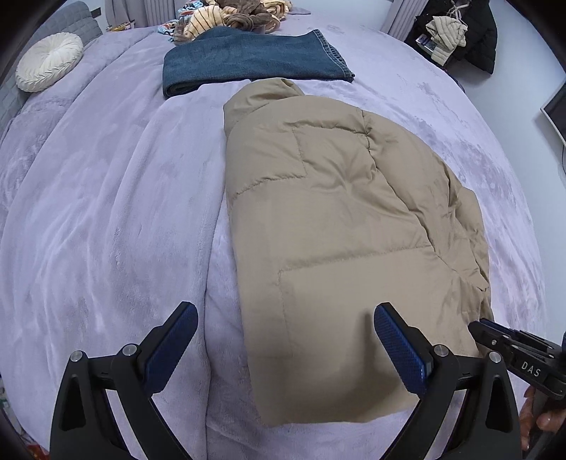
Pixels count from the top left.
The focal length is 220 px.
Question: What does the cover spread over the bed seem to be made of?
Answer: It seems to be made of a soft, wrinkled fabric.

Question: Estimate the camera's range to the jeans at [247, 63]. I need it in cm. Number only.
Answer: 34.9

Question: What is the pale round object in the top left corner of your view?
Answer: It looks like a round white cushion.

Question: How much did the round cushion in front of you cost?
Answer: I can't tell its price.

